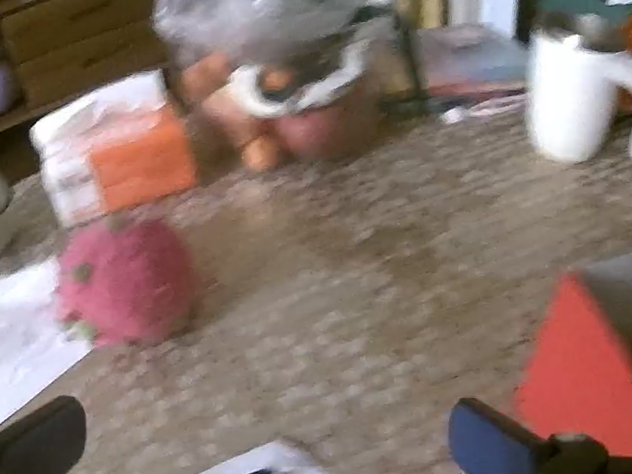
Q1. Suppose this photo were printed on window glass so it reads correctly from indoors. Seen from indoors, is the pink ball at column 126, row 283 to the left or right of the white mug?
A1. left

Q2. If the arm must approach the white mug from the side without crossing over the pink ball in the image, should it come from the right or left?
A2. right

